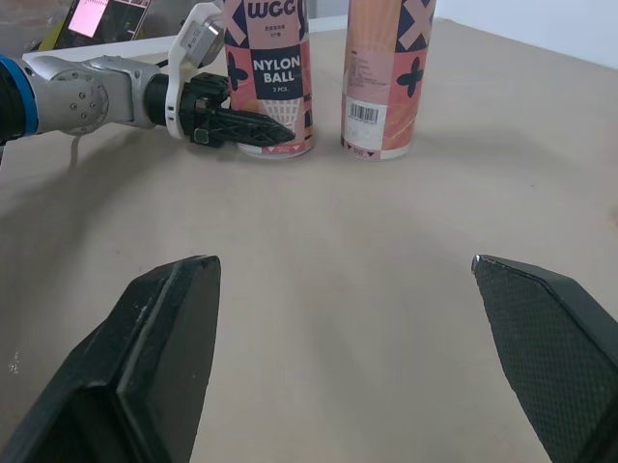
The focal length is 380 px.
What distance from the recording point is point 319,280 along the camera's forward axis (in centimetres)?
24.2

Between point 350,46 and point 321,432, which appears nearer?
point 321,432

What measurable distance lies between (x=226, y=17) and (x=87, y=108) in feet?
0.468

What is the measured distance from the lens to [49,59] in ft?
1.003

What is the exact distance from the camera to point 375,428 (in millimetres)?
167

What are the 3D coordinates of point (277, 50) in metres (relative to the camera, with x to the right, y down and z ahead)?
(-0.026, -0.141, 0.292)

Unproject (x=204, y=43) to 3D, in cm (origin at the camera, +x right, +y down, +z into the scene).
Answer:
(-9.0, -15.9, 31.8)

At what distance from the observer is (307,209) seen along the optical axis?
0.996 feet

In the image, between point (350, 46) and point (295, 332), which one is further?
point (350, 46)

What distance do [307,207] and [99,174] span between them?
7.94 inches

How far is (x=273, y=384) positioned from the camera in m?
0.186

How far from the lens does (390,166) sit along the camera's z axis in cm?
34.5

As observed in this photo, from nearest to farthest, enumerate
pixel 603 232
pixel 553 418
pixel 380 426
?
pixel 553 418
pixel 380 426
pixel 603 232

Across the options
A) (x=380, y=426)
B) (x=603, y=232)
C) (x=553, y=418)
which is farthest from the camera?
(x=603, y=232)

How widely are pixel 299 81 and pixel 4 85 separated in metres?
0.219

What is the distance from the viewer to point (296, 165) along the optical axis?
352mm

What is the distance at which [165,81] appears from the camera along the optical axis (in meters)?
0.340

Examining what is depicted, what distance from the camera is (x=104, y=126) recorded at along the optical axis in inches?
16.08

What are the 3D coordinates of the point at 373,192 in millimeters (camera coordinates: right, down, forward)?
(52, -33, 318)

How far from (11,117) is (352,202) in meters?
0.268

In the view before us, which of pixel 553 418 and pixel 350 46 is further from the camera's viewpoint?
pixel 350 46

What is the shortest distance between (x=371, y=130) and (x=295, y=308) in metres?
0.181
